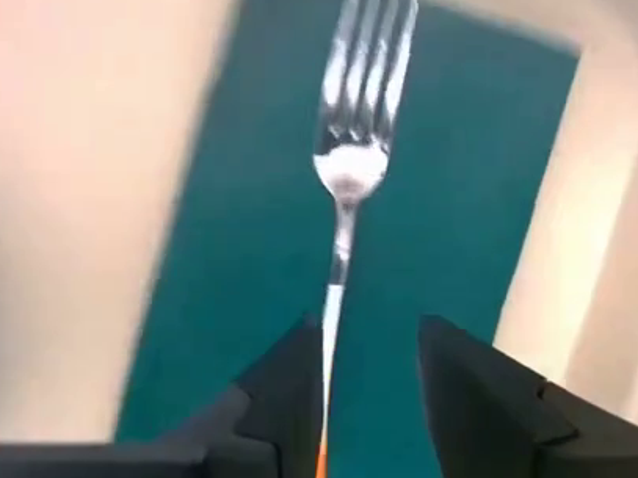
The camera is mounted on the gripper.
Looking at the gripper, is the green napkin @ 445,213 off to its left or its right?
It's right for the green napkin @ 445,213.
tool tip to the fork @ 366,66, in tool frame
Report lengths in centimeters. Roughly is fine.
Approximately 1 cm right, 6 cm up and 7 cm forward.
